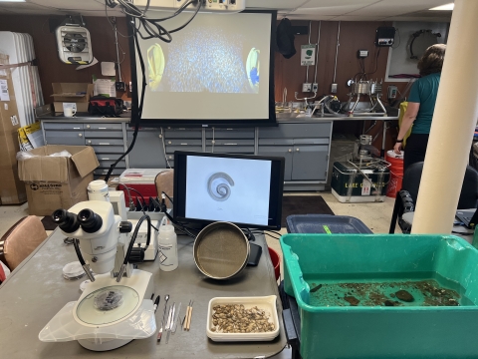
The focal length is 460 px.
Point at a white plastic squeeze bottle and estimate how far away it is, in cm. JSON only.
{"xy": [167, 246], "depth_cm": 165.0}
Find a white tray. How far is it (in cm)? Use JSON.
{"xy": [247, 304], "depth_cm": 149.5}
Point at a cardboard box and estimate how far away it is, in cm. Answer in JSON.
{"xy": [57, 178], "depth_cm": 338.2}
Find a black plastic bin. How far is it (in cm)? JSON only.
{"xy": [326, 224], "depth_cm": 204.1}
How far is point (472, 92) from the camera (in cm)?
156.0
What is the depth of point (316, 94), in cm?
463.7
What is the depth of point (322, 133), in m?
4.065
